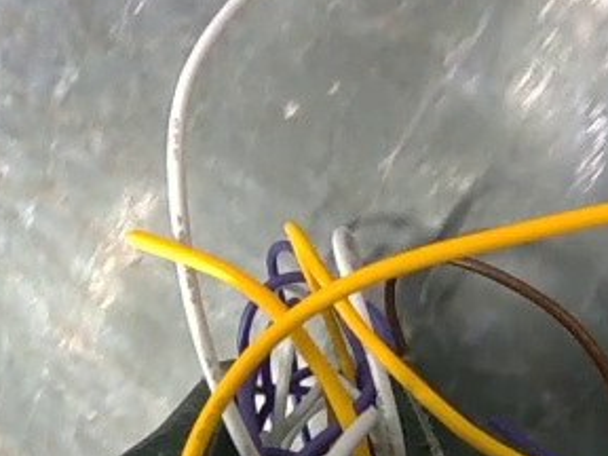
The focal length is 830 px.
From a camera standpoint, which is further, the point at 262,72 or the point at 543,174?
the point at 262,72

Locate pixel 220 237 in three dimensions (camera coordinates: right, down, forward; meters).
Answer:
(-0.017, 0.002, 0.174)

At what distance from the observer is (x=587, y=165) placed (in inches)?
4.84

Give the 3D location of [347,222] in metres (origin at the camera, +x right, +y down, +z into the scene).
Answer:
(0.008, -0.001, 0.153)

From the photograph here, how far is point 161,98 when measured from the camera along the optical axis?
0.580ft

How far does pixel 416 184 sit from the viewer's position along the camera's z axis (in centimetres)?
14.2

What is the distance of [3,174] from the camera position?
0.219 metres

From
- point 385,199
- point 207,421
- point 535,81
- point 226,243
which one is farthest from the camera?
point 226,243

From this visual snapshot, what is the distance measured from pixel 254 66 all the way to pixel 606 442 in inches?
3.63

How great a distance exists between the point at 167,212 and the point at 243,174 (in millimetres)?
25

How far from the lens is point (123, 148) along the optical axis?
18.7 centimetres

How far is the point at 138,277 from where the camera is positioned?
19.3cm

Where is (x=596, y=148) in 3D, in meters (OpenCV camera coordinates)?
(0.043, -0.012, 0.122)

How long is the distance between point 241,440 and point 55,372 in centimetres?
12.5

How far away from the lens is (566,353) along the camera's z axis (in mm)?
130

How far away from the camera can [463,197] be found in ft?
0.450

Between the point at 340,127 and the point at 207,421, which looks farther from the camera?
the point at 340,127

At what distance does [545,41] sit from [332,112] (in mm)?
41

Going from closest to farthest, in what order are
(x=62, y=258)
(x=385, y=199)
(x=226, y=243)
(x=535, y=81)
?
(x=535, y=81), (x=385, y=199), (x=226, y=243), (x=62, y=258)

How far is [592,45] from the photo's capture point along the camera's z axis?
0.119m

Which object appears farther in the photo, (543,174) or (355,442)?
(543,174)

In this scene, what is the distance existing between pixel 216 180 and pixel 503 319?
0.219 ft
